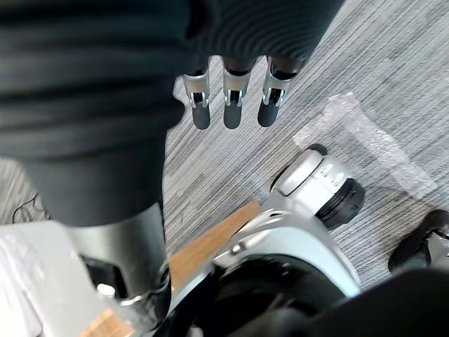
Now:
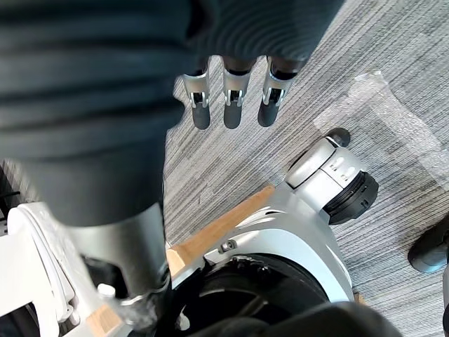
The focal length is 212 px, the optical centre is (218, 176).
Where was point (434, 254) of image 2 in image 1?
[413, 262]
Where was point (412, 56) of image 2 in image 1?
[379, 79]
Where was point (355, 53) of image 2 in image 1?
[328, 75]
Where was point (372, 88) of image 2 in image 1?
[344, 108]
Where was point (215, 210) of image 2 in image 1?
[199, 228]
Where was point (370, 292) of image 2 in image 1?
hidden
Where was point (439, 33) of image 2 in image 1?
[402, 58]
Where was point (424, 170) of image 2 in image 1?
[395, 182]
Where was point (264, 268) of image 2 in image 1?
moved
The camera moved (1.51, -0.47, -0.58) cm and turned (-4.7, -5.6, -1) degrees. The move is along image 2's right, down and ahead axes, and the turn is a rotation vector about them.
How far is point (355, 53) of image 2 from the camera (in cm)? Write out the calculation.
Match in image 1: (328, 75)
Lens distortion: small
With the camera's turn undone = (328, 75) rotated by (4.7, 5.6, 1) degrees = (364, 48)
Shift in x = 364 - 355 = 9 px, too small to triangulate
Depth: about 52.3 cm
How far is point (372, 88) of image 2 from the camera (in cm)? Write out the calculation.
Match in image 1: (344, 108)
Lens distortion: small
With the camera's turn undone = (344, 108) rotated by (4.7, 5.6, 1) degrees = (380, 85)
Shift in x = 380 - 372 = 8 px, too small to triangulate
Depth: about 52.0 cm
